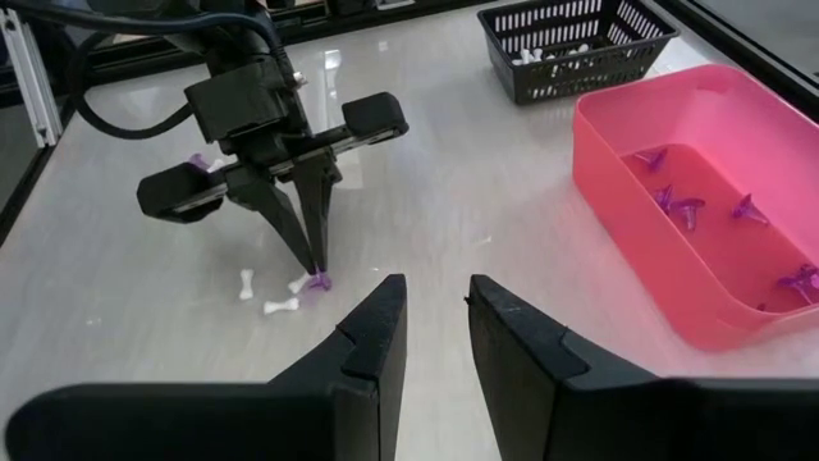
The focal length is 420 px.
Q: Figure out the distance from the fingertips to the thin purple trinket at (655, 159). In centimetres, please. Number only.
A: 30.7
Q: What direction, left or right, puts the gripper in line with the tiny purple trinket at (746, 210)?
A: right
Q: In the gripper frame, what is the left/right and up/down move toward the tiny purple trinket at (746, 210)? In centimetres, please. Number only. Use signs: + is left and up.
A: [-23.1, -3.6]
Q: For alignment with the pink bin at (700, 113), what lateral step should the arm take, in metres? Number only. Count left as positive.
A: -0.220
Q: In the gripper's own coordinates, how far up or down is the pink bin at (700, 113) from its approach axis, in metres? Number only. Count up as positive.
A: 0.026
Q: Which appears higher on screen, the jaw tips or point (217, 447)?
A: the jaw tips
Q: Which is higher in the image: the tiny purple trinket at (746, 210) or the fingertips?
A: the tiny purple trinket at (746, 210)
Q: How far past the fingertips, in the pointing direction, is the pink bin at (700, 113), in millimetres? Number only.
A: 239
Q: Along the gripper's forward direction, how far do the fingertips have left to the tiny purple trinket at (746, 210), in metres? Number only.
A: 0.184
